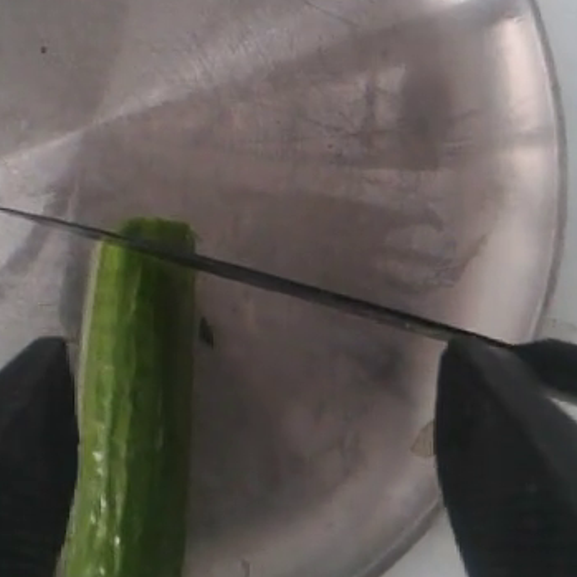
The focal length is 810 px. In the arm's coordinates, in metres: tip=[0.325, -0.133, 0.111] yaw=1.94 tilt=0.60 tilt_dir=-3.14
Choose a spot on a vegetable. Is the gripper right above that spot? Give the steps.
Vegetable: pixel (131, 433)
Going straight down, the gripper lands at: (187, 379)
Offset right in the image ≈ -0.013 m
Offset up in the image ≈ -0.010 m
Image right, in the arm's axes = (cos(yaw), sin(yaw)) = (cos(1.94), sin(1.94)) = (-0.361, 0.933)
Image up, in the arm's axes = (-sin(yaw), cos(yaw)) = (-0.933, -0.361)
Move = offset right × image right + offset up × image up = -0.013 × (-0.361, 0.933) + (-0.010) × (-0.933, -0.361) = (0.014, -0.009) m
New position = tip + move = (0.325, -0.133) + (0.014, -0.009) = (0.339, -0.142) m
Length of the move = √(0.014² + (-0.009)²) = 0.017 m
Lined up (within 0.02 m)? 0.017 < 0.02, so yes
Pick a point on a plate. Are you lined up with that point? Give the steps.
Plate: pixel (267, 37)
Going straight down, the gripper lands at: (187, 379)
Offset right in the image ≈ 0.024 m
Offset up in the image ≈ 0.088 m
Image right, in the arm's axes = (cos(yaw), sin(yaw)) = (cos(1.94), sin(1.94)) = (-0.361, 0.933)
Image up, in the arm's axes = (-sin(yaw), cos(yaw)) = (-0.933, -0.361)
Move = offset right × image right + offset up × image up = 0.024 × (-0.361, 0.933) + 0.088 × (-0.933, -0.361) = (-0.091, -0.009) m
New position = tip + move = (0.325, -0.133) + (-0.091, -0.009) = (0.234, -0.142) m
Length of the move = √((-0.091)² + (-0.009)²) = 0.091 m
Lined up (within 0.02 m)? 0.091 ≥ 0.02, so no
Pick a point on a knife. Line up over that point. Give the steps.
Knife: pixel (300, 291)
Going straight down, the gripper lands at: (187, 379)
Offset right in the image ≈ 0.032 m
Offset up in the image ≈ 0.021 m
Image right, in the arm's axes = (cos(yaw), sin(yaw)) = (cos(1.94), sin(1.94)) = (-0.361, 0.933)
Image up, in the arm's axes = (-sin(yaw), cos(yaw)) = (-0.933, -0.361)
Move = offset right × image right + offset up × image up = 0.032 × (-0.361, 0.933) + 0.021 × (-0.933, -0.361) = (-0.031, 0.022) m
New position = tip + move = (0.325, -0.133) + (-0.031, 0.022) = (0.294, -0.111) m
Length of the move = √((-0.031)² + 0.022²) = 0.038 m
Lined up to begin with (within 0.02 m)? 0.038 ≥ 0.02, so no
